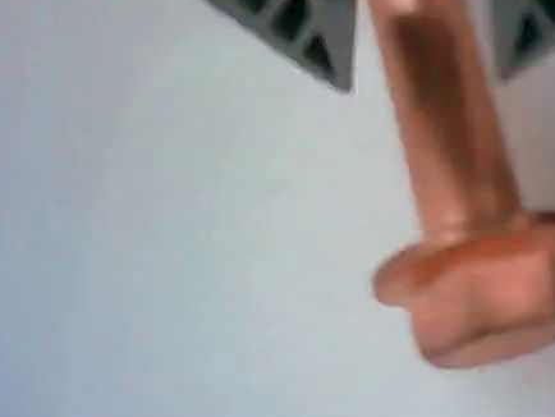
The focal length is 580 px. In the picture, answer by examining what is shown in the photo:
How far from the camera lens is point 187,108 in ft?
0.394

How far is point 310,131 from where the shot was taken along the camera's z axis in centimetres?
13.1

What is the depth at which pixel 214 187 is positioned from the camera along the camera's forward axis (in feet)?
0.411

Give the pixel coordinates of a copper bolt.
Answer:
(450, 175)

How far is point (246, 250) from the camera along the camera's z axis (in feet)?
0.428

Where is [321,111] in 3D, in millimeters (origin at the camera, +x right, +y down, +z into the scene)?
(10, -22, 131)

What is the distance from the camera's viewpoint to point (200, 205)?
4.94 inches

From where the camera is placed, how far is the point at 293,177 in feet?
0.428

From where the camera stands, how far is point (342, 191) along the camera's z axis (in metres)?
0.137

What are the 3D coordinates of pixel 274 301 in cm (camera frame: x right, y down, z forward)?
(-0.1, 2.2, 13.7)

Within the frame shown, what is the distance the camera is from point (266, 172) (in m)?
0.128
